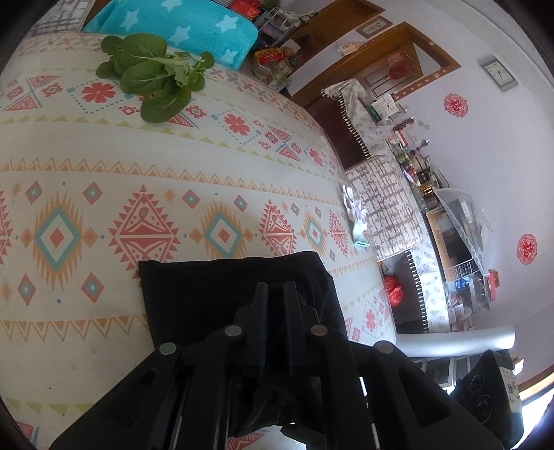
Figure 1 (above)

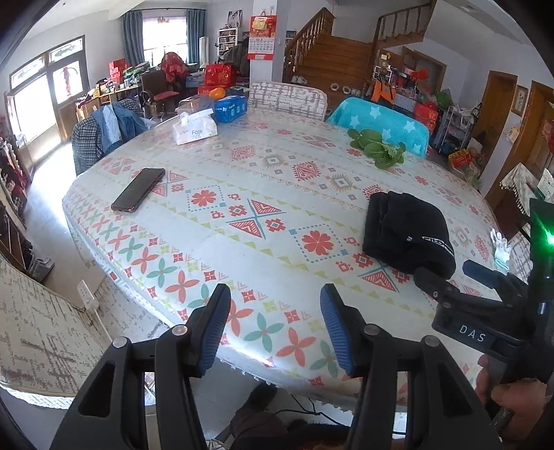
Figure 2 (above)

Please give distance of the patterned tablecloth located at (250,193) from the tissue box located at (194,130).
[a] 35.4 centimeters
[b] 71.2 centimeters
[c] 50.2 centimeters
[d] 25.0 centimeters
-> a
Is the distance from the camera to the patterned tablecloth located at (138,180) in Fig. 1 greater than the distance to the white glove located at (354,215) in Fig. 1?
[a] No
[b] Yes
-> a
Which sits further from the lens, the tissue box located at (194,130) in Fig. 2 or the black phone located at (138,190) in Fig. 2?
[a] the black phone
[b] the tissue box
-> b
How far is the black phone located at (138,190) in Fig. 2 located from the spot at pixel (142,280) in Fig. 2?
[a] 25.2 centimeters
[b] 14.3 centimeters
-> a
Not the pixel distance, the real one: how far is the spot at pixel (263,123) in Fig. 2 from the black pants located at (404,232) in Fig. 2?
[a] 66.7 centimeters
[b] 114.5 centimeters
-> a
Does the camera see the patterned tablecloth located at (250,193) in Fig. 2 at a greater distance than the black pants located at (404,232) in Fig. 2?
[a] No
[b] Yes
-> b
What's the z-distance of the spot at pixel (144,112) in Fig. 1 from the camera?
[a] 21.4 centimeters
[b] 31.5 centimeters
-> a
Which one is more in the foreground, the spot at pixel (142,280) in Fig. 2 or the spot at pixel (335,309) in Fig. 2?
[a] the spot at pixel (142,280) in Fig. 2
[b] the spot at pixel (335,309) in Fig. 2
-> b
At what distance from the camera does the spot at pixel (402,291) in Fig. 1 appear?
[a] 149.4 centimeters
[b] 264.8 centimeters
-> a
